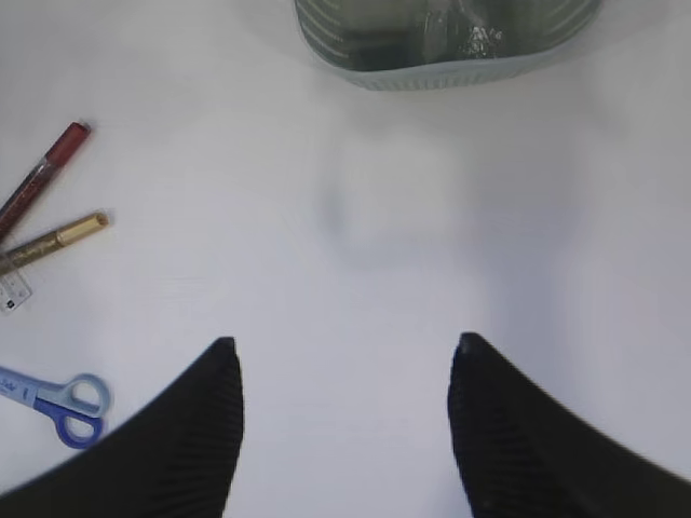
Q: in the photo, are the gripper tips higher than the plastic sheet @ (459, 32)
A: No.
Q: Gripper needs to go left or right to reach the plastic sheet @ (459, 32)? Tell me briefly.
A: right
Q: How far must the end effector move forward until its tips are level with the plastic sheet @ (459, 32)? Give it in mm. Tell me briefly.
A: I'd say 241 millimeters.
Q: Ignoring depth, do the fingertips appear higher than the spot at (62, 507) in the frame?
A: Yes.
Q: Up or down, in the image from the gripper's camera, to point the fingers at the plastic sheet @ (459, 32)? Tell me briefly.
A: Up, as the camera sees it.
